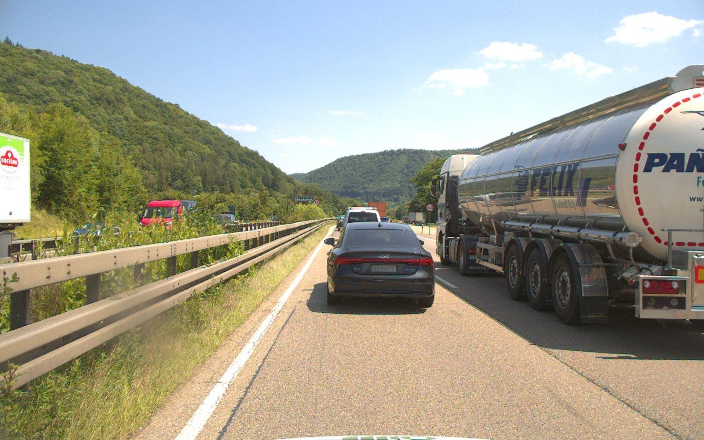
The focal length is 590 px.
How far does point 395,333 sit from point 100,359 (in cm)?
388

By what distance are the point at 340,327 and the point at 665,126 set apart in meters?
4.73

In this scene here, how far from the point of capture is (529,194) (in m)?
11.3

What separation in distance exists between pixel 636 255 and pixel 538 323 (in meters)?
1.70

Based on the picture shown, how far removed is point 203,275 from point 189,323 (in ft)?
5.49

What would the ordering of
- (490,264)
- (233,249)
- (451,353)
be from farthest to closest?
1. (490,264)
2. (233,249)
3. (451,353)

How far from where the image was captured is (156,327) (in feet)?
22.1

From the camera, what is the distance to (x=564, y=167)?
31.2 feet

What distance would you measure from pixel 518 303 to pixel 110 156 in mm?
59653

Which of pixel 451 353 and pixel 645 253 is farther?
pixel 645 253

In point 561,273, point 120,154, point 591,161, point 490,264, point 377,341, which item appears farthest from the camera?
point 120,154

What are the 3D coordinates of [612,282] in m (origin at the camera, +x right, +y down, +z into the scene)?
(3.43, 0.85, 7.99)

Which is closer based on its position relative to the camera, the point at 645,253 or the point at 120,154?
the point at 645,253

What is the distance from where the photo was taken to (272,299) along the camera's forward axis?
1100 centimetres

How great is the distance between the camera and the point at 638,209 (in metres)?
7.22

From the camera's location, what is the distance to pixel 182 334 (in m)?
6.65

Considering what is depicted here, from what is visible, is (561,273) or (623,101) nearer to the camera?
(623,101)

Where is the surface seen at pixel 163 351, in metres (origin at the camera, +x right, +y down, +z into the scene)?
(-1.94, 1.29, 5.92)

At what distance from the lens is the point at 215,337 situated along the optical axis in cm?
698

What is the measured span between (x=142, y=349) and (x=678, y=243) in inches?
240

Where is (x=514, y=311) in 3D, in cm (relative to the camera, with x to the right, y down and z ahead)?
(264, 152, 997)

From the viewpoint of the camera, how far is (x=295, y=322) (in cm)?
859

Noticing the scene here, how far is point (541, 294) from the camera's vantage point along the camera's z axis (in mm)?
10030
